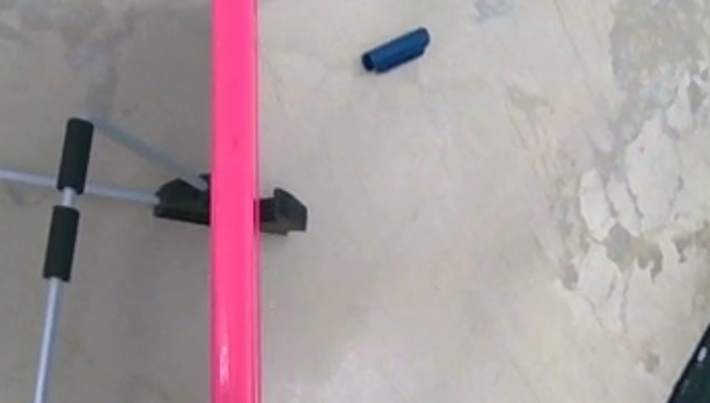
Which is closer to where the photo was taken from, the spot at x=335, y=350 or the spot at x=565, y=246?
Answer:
The spot at x=335, y=350 is nearer.
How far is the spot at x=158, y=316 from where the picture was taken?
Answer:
42.2 cm from the camera.
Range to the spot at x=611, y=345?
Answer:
Somewhere near 54.9 cm.
